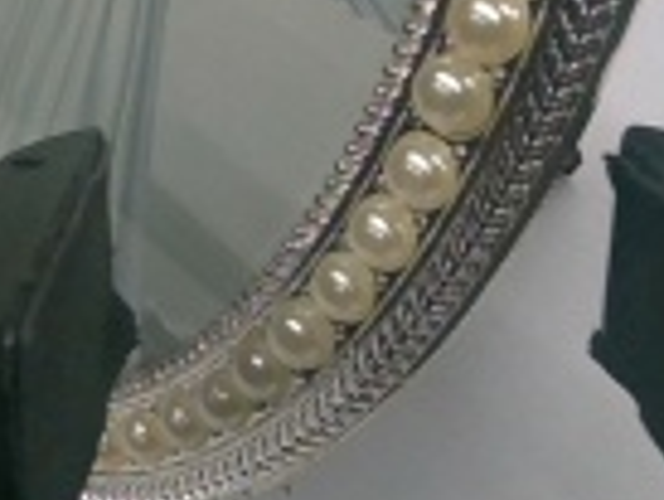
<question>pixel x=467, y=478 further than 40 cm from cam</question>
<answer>no</answer>
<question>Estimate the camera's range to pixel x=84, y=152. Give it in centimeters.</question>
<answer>About 9.2 cm.</answer>
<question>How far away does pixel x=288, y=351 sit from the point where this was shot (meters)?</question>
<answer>Somewhere near 0.114 m.</answer>
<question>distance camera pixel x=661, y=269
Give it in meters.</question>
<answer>Close to 0.088 m.</answer>
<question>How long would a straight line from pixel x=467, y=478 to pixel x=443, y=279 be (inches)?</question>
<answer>That's roughly 3.2 in.</answer>
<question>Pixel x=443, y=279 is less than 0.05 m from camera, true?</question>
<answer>no</answer>
